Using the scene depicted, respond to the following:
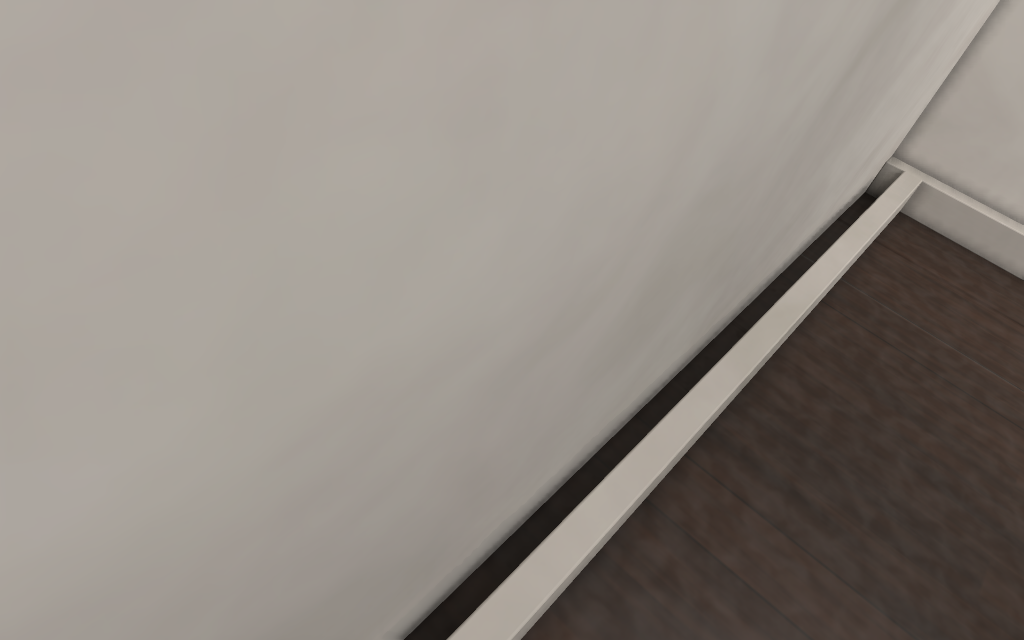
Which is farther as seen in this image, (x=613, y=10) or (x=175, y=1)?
(x=613, y=10)

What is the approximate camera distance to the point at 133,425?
284 millimetres

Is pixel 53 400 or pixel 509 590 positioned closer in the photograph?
pixel 53 400

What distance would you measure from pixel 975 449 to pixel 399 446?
1.450 m

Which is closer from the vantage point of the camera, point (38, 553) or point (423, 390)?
point (38, 553)

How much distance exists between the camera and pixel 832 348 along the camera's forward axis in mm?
1591

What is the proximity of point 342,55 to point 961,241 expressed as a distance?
2.295 meters

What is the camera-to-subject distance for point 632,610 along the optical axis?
1054mm

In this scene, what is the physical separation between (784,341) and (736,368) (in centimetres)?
34.1

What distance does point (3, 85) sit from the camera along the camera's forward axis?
0.567 ft

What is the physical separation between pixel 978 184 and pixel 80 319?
2.374 m

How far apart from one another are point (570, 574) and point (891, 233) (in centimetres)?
162.5

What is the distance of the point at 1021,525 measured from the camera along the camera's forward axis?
1330 millimetres

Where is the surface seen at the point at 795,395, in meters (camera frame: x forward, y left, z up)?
(1.457, -0.618, -0.165)

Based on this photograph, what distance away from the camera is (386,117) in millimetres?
287

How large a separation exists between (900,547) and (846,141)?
76.3cm

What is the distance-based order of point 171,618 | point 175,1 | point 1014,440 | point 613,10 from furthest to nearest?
point 1014,440 → point 171,618 → point 613,10 → point 175,1

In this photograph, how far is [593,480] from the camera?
1206 mm

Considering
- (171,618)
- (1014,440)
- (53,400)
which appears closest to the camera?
(53,400)

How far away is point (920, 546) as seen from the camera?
1.247m

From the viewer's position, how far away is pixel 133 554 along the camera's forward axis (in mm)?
340

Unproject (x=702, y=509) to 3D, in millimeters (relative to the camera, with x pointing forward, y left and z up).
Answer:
(1209, -344, -343)

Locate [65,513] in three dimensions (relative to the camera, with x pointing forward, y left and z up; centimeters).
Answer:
(28.5, 19.0, -8.2)
